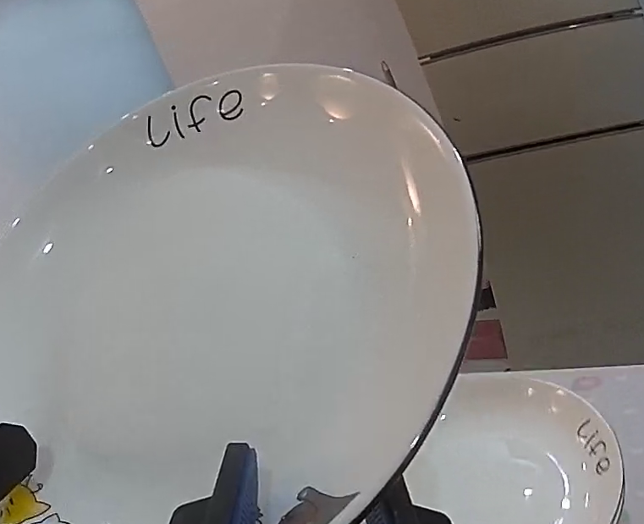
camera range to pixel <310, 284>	15.5 cm
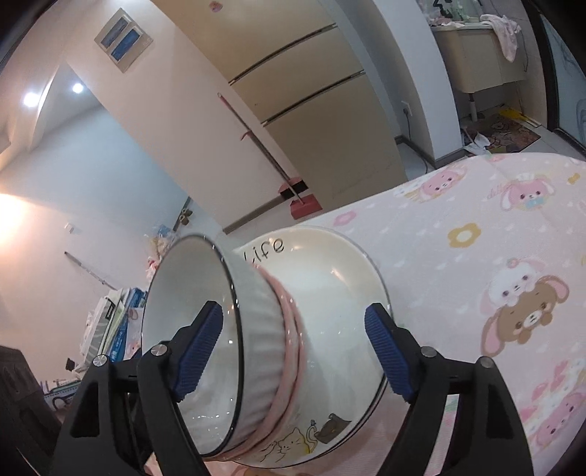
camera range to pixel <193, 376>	6.9 cm
